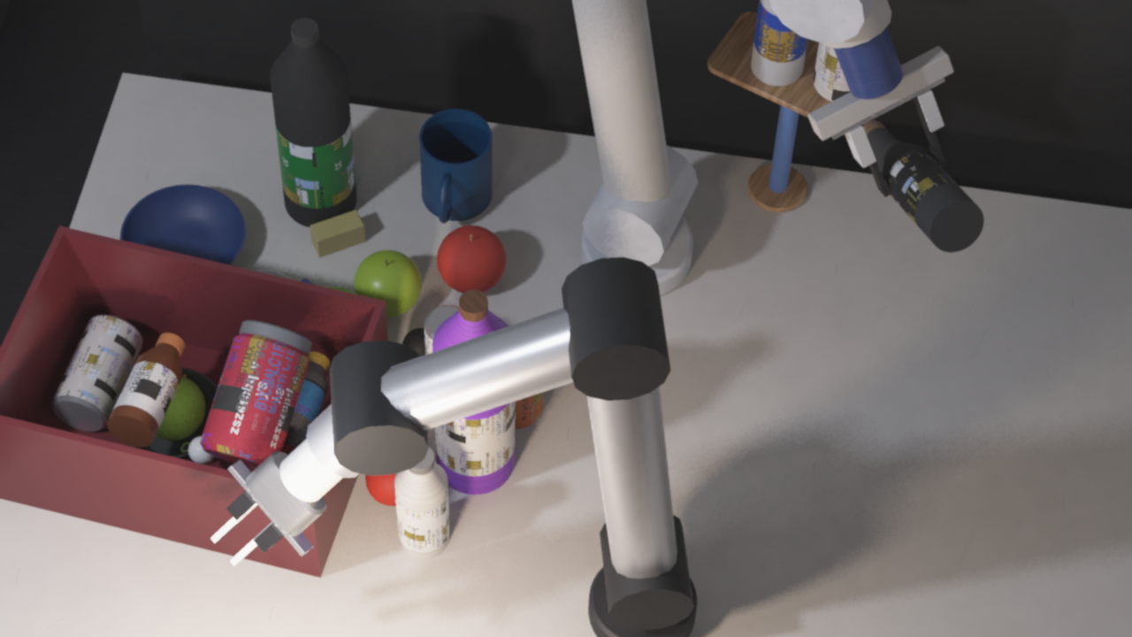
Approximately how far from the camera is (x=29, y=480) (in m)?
2.66

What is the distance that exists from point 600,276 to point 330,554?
2.135 feet

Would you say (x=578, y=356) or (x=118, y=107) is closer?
(x=578, y=356)

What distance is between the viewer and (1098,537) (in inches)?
107.13

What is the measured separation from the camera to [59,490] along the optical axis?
266.3 cm

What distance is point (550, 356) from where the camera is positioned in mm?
2198

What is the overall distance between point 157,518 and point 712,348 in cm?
67.3

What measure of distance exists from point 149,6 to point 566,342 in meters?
1.18

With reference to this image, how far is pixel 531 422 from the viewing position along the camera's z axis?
2.78m

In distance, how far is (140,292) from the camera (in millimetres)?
2775

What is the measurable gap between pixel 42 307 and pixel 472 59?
708 mm

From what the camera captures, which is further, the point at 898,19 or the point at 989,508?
the point at 898,19

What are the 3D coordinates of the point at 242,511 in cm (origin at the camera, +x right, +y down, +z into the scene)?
(-32.0, 19.2, 241.9)

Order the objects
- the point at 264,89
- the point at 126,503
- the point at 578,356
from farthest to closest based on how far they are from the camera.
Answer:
the point at 264,89, the point at 126,503, the point at 578,356

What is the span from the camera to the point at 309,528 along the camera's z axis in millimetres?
2584

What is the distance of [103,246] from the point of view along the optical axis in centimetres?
271.8

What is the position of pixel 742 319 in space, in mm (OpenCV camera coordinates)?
(208, 2, 2880)
